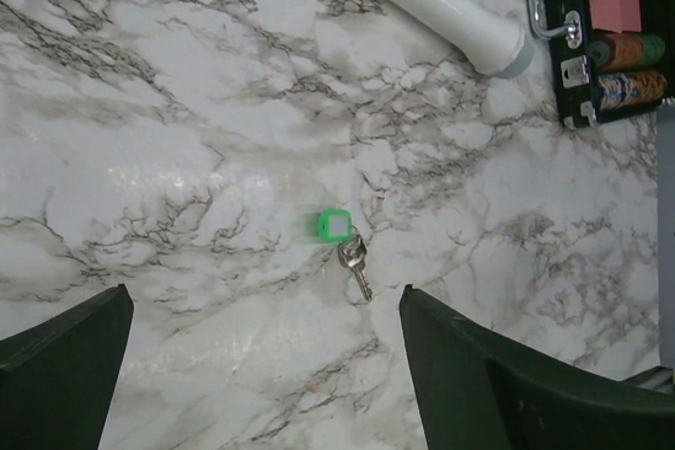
**Question:** A robot computes the horizontal offset from the white cylinder near 493,42 to the small grey key near 353,248 in image pixels, with x increasing rightward. Is that offset negative or positive? Format: JSON
**Answer:** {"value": "negative"}

**Question:** Taking x as the pixel column, increasing rightward, which object would argmin over x return: the small grey key near 353,248 or the white cylinder near 493,42? Format: JSON
**Answer:** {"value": "the small grey key"}

